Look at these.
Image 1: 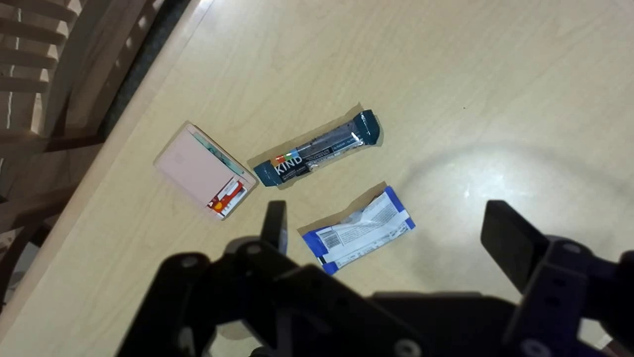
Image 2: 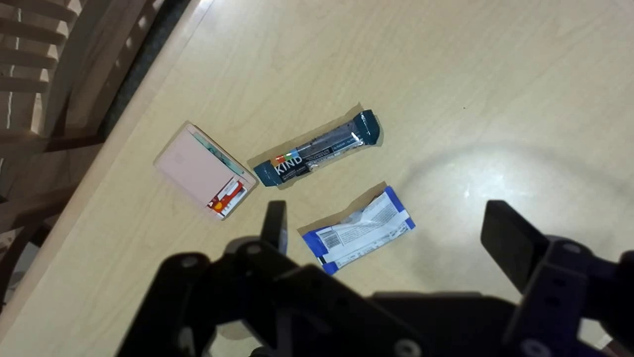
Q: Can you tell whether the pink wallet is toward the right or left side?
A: left
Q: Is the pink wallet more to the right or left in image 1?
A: left
